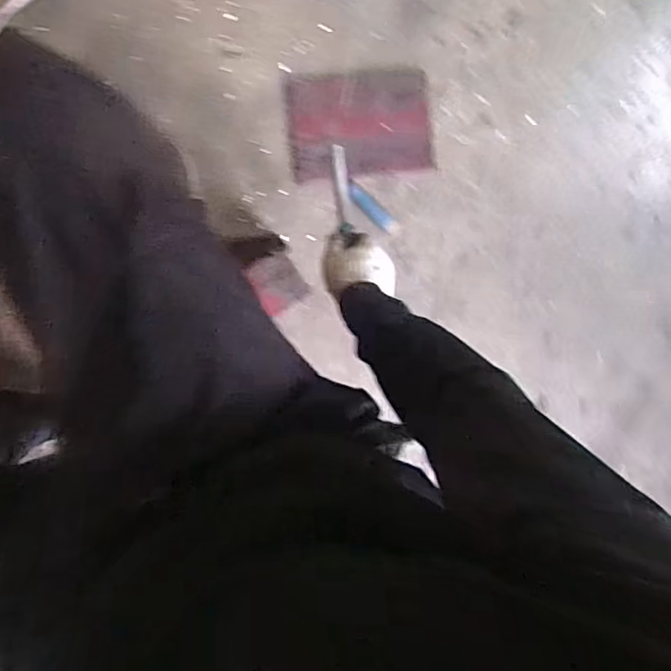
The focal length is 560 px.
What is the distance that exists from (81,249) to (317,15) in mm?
565

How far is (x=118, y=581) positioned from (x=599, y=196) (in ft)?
2.84

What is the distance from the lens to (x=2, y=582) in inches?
18.05

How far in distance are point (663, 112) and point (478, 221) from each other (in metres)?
0.35

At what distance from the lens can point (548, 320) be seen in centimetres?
95.4

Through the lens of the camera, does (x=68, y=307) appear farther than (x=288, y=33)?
No

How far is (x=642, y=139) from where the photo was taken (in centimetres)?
89.1

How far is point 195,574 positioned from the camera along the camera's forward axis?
374 mm

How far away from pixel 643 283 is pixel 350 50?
1.971ft

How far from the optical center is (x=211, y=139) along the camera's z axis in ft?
2.52

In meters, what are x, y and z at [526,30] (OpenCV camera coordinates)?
(0.303, -0.485, 0.836)

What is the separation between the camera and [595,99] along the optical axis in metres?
0.87

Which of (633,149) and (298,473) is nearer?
(298,473)

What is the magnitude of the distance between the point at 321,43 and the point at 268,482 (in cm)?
64.1

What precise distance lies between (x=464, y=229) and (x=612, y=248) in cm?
24.4

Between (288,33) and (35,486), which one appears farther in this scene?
(288,33)

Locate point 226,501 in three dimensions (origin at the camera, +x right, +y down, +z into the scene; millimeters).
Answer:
(-74, 106, 390)

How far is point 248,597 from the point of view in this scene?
0.37m

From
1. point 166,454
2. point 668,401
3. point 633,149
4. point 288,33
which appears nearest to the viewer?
point 166,454

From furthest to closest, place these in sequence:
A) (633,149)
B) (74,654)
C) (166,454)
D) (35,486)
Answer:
(633,149) > (35,486) > (166,454) > (74,654)

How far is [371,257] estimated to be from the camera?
2.084 feet

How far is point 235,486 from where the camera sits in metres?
0.39

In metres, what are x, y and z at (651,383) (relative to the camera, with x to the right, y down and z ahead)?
(0.516, 0.067, 0.990)
